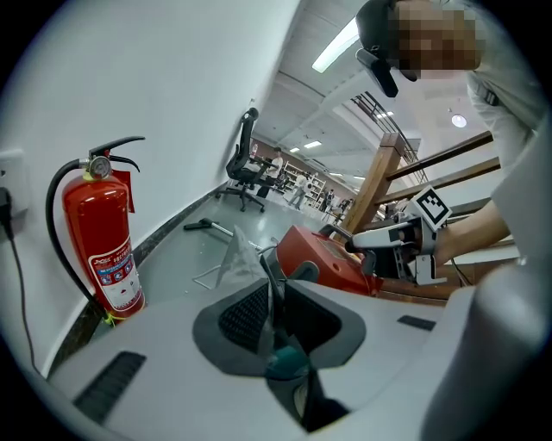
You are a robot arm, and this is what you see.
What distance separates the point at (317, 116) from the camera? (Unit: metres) 2.85 meters.
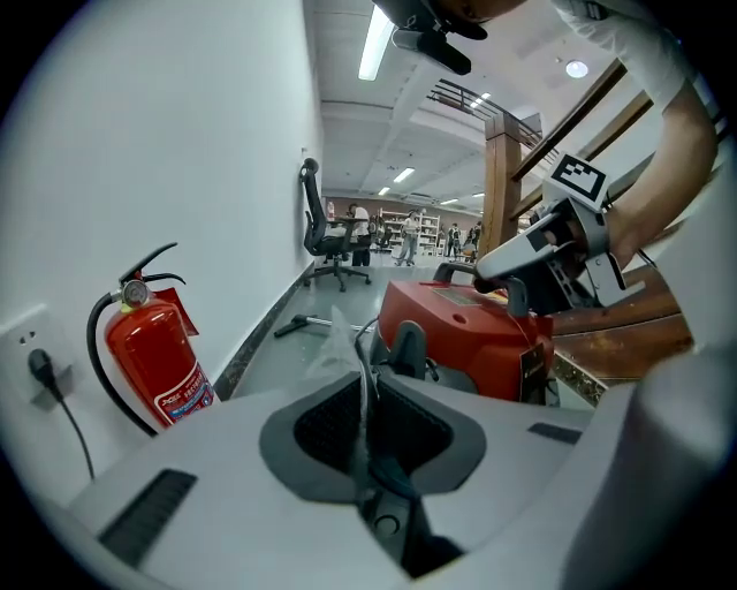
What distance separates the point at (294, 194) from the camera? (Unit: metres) 1.24 meters.
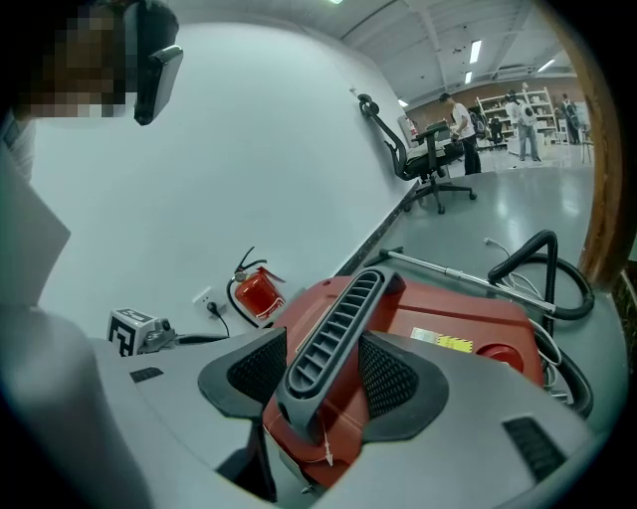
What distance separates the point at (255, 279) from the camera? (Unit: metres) 0.47 meters.
